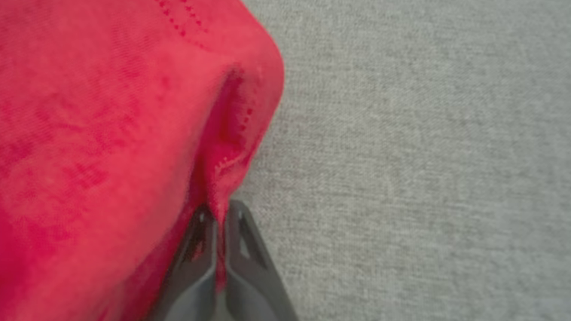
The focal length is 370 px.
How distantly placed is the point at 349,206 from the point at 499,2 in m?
0.125

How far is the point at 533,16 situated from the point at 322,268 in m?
0.143

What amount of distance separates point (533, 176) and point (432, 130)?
29 millimetres

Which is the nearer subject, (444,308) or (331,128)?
(444,308)

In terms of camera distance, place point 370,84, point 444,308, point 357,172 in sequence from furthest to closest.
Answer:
point 370,84, point 357,172, point 444,308

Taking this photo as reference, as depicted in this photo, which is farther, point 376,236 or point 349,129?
point 349,129

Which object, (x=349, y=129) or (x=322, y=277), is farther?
(x=349, y=129)

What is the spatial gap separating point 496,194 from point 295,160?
54mm

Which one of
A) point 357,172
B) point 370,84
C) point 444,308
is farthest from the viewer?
point 370,84

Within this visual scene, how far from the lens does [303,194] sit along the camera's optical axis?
0.106 meters

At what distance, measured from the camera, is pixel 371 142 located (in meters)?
0.120

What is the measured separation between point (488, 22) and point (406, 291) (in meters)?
0.120

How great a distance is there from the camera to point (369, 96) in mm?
132

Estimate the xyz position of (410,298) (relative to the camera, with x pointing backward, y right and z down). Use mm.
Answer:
(-93, 29, 33)

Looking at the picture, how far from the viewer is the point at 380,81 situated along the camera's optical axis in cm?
13.7

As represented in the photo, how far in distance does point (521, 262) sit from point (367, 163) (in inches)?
1.73

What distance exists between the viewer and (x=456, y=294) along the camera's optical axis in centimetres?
9.5

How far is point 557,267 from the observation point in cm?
10.2

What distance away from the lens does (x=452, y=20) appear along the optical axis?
0.536 feet

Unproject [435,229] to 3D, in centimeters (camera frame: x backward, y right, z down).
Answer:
(-10.4, 3.8, 1.8)

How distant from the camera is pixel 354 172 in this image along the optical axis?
11.2cm

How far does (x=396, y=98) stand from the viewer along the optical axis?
133 mm

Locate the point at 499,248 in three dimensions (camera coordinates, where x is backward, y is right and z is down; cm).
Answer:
(-10.3, 5.2, 2.2)
